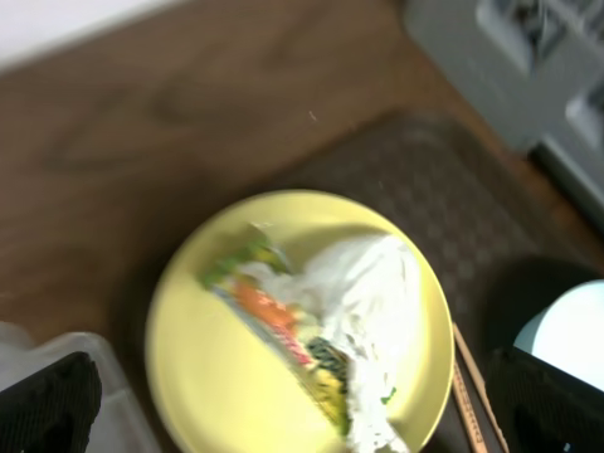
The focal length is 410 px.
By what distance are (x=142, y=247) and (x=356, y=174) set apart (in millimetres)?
163

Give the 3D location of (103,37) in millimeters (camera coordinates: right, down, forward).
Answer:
(-166, -158, 334)

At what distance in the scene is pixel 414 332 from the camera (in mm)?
262

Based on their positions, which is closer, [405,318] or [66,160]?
[405,318]

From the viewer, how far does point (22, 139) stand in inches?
11.70

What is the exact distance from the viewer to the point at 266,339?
0.843 ft

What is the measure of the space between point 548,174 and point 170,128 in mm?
293

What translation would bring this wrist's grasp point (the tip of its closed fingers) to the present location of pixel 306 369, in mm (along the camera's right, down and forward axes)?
(7, 55, 158)

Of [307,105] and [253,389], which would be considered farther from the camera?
[307,105]

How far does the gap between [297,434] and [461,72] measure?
0.297 meters

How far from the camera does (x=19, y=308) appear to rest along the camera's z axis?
0.840 feet

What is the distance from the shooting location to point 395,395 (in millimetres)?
252

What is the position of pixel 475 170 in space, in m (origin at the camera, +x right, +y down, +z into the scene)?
(0.134, -0.043, 0.320)

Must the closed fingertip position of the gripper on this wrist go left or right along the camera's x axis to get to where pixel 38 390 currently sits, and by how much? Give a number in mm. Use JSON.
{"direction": "left", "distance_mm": 44}

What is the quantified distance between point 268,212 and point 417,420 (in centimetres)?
15.8

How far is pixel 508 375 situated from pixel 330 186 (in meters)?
0.225

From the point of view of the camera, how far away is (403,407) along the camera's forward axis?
0.249m

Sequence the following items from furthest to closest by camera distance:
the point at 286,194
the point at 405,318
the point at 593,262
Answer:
the point at 593,262
the point at 286,194
the point at 405,318

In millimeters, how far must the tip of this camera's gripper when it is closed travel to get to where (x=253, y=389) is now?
170

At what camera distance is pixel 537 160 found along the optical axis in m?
0.319

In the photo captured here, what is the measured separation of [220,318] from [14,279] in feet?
0.460

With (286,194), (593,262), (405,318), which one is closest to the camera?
(405,318)

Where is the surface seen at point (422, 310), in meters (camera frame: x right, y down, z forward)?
(0.077, 0.054, 0.264)

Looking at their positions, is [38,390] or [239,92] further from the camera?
[239,92]

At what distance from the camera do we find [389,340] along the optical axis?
233mm

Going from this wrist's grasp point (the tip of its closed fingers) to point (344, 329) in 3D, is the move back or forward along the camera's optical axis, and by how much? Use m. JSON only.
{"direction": "forward", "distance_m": 0.134}

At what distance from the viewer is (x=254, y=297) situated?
254 mm
